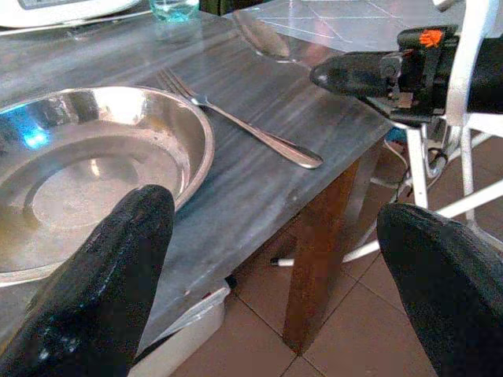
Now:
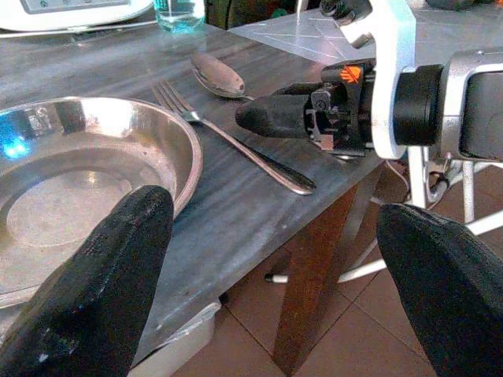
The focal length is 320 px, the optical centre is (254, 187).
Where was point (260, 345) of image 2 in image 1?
[269, 327]
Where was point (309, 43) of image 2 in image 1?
[302, 25]
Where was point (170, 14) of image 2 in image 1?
[164, 3]
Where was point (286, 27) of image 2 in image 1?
[278, 10]
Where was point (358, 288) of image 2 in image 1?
[363, 267]
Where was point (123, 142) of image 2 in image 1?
[134, 129]
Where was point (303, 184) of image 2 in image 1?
[310, 158]
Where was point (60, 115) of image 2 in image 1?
[74, 105]
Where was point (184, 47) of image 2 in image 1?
[181, 35]
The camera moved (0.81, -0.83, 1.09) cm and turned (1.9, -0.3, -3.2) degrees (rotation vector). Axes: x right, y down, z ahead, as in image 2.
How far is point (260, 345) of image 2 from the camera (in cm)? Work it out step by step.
Same point in image 1: (269, 327)
Lens distortion: small
With the camera's turn undone = (269, 327) rotated by (-1.9, 0.3, 3.2) degrees = (263, 341)
Shift in y = 341 - 345 = -4 px, too small to triangulate
Depth: about 84.6 cm
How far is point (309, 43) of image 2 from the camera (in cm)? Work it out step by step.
Same point in image 1: (302, 25)
Lens distortion: small
With the camera's turn undone = (302, 25) rotated by (-1.9, 0.3, 3.2) degrees = (311, 41)
Shift in x = 311 - 309 = 2 px, too small to triangulate
Depth: about 46.1 cm
